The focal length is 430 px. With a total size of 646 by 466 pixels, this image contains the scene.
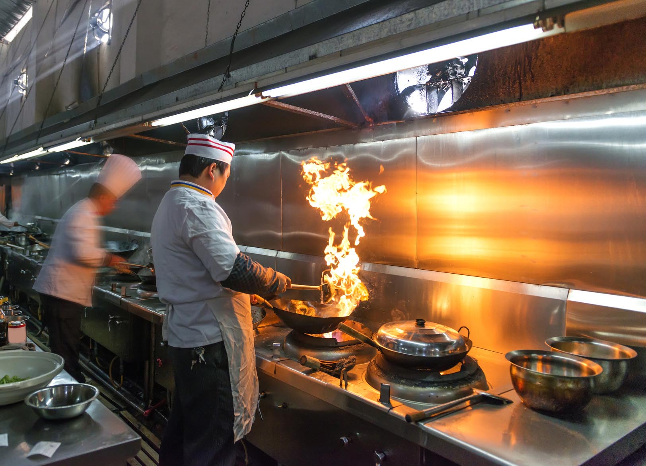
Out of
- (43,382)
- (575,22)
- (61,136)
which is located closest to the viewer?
(575,22)

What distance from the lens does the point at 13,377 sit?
1.84 meters

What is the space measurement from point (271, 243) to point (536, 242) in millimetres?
2376

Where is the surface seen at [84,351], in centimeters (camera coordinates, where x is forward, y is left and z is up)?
(523, 292, -144)

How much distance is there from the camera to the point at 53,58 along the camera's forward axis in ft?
24.8

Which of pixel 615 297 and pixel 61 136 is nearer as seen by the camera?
pixel 615 297

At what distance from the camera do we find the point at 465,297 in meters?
2.54

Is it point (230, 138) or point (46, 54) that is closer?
point (230, 138)

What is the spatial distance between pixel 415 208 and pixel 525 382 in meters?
1.37

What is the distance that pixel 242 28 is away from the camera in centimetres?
377

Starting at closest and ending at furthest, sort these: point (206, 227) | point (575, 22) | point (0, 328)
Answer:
1. point (575, 22)
2. point (206, 227)
3. point (0, 328)

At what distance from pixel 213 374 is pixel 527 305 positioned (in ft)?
5.54

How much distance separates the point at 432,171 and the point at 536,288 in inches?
36.6

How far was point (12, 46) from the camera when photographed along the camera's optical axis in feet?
33.2

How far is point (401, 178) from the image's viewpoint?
2.89 meters

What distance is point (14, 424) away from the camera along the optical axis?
1534 mm

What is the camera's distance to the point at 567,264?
2150 mm

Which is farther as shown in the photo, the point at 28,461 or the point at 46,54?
the point at 46,54

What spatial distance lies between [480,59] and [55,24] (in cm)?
815

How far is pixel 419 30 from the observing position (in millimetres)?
1417

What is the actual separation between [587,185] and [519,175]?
1.09 feet

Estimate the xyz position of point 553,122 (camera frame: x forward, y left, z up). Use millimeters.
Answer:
(2160, -1164, 558)

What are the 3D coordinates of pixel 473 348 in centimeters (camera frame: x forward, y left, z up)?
(252, -89, -68)
